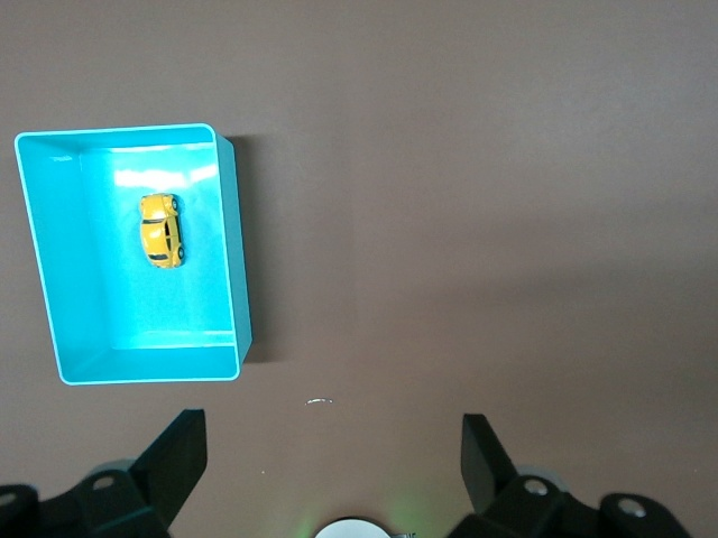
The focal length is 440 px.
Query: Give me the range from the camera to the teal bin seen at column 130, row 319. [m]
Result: 0.657
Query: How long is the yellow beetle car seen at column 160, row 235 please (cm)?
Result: 10.3
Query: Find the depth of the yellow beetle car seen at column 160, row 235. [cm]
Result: 59.3
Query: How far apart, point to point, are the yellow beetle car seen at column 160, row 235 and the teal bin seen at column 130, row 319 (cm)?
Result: 15.7
